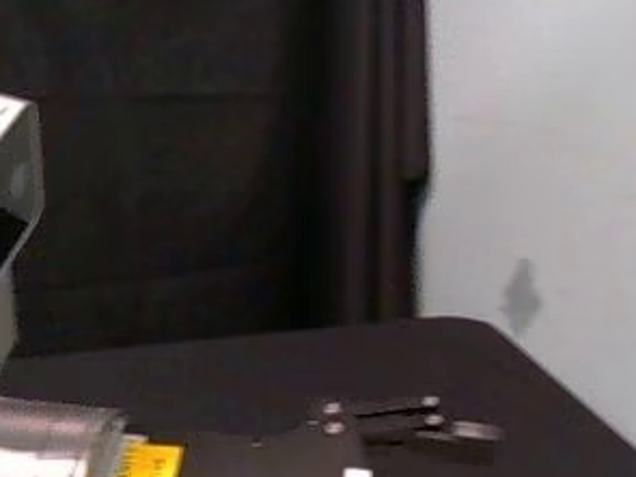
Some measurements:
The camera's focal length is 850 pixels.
The photo places the spot at pixel (346, 26) at a depth of 93.2 cm.
The Euclidean distance from the spot at pixel (389, 111) to the spot at pixel (346, 26) measures 9.8 cm.
The distance between the lens and the spot at pixel (236, 225) is 94.4 cm.
Looking through the camera, the spot at pixel (389, 111) is about 94.2 cm away.
The depth of the spot at pixel (481, 298) is 85.1 cm.
